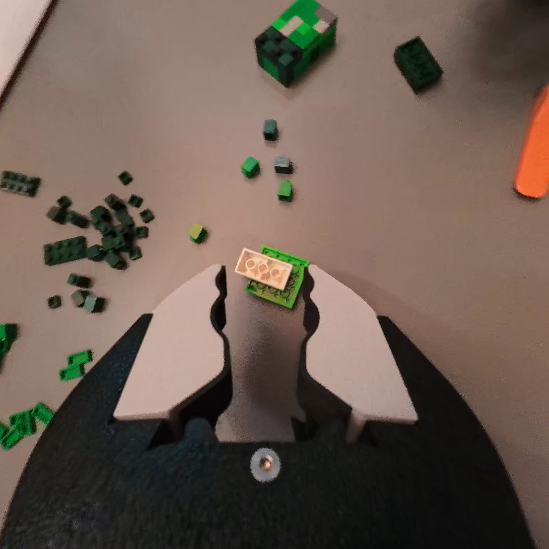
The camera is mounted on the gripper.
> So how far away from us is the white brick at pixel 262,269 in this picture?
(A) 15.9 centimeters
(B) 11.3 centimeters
A
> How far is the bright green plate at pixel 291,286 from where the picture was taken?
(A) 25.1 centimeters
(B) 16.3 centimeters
B
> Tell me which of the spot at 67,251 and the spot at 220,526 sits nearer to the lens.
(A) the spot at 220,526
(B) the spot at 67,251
A
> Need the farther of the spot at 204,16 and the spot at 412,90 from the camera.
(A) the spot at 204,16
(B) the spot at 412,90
A
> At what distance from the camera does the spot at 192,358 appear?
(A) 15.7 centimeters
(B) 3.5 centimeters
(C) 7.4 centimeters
C
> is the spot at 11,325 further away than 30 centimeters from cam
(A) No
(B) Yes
A
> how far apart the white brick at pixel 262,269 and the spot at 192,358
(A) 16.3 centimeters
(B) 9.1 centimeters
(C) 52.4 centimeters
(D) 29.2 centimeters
B
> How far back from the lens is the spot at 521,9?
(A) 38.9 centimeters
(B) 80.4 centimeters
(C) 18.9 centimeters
C
